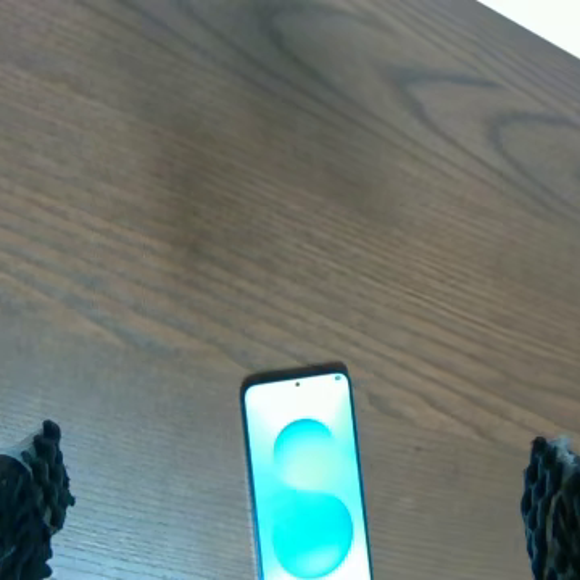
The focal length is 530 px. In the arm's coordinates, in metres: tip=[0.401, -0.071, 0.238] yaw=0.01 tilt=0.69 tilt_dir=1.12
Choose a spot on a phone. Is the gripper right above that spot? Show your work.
Phone: at (298, 400)
Where the gripper would land: (160, 399)
Error right in the picture ~ 0.087 m
Error up in the picture ~ -0.001 m
Picture right, in the arm's axes = (cos(yaw), sin(yaw)) = (cos(0.01), sin(0.01)) = (1.000, 0.010)
Picture up, in the arm's axes = (-sin(yaw), cos(yaw)) = (-0.010, 1.000)
Move = error right * picture right + error up * picture up = 0.087 * (1.000, 0.010) + (-0.001) * (-0.010, 1.000) = (0.087, 0.000) m
Target = tip + move = (0.401, -0.071) + (0.087, 0.000) = (0.488, -0.071) m
Length of the move = sqrt(0.087**2 + 0.000**2) = 0.087 m
Lined up (within 0.02 m)? 0.087 >= 0.02, so no
